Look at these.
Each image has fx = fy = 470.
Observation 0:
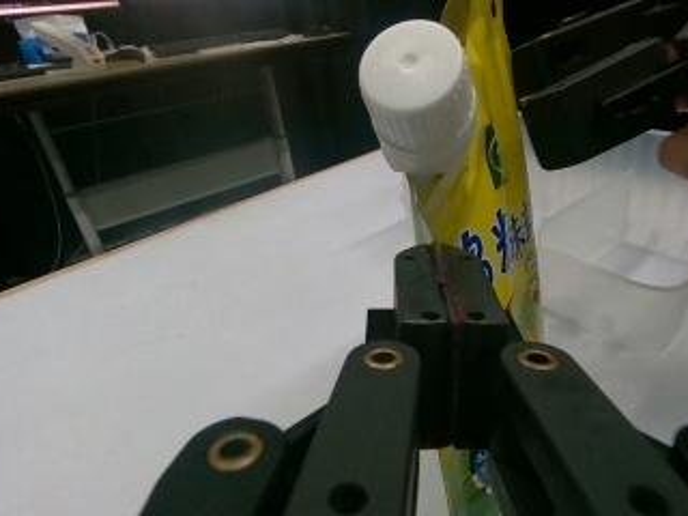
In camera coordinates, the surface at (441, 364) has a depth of 7.1cm.
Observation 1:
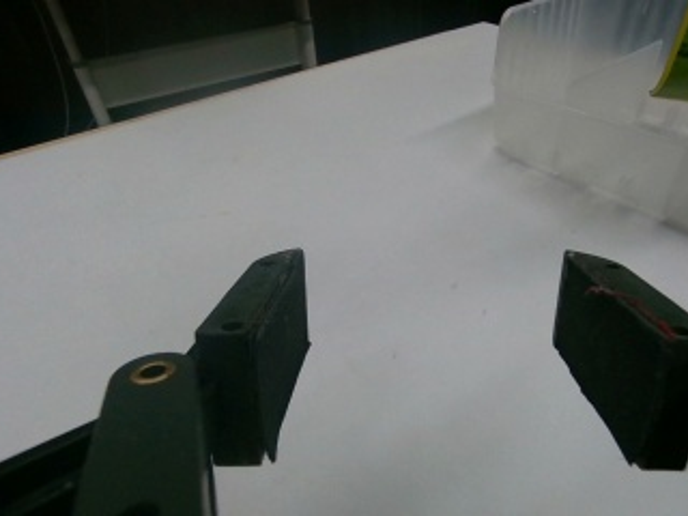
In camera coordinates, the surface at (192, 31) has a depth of 153.1cm.
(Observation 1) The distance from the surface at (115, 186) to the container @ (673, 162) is 35.1cm.
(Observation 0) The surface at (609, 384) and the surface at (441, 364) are 23.0cm apart.
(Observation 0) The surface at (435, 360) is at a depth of 7.1cm.
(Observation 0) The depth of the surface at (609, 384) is 25.0cm.
